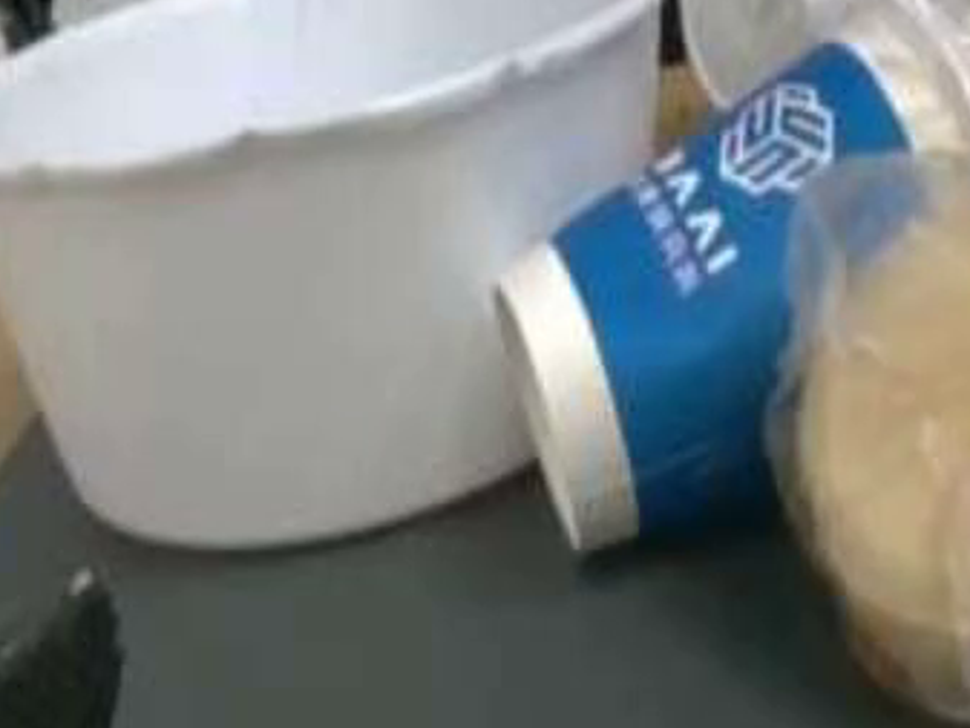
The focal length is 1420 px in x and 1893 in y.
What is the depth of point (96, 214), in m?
0.34
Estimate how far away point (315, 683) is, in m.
0.33
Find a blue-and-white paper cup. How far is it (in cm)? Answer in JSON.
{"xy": [683, 292], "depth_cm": 32.6}
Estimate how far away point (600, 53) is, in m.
0.36
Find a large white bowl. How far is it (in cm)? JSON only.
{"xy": [309, 217], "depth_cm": 33.7}
